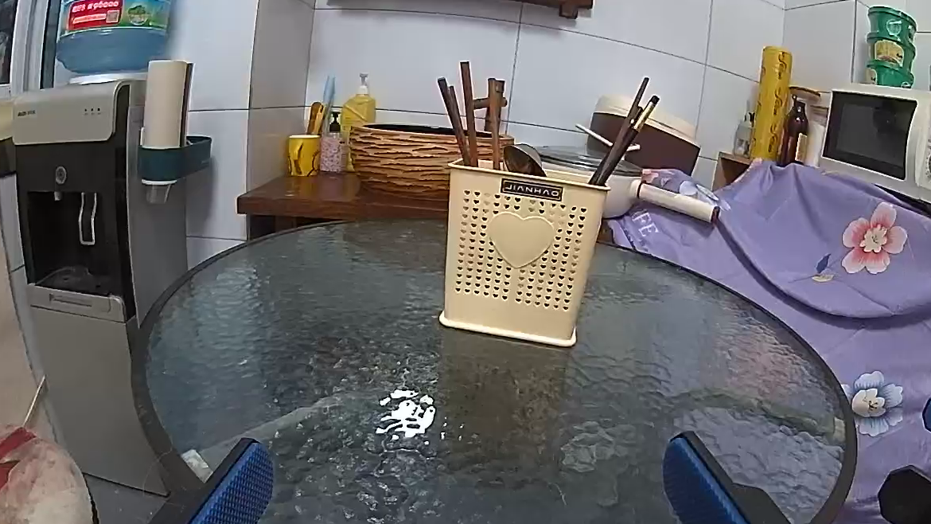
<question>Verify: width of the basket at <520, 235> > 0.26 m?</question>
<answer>no</answer>
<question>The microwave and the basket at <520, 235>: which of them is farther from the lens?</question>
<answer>the microwave</answer>
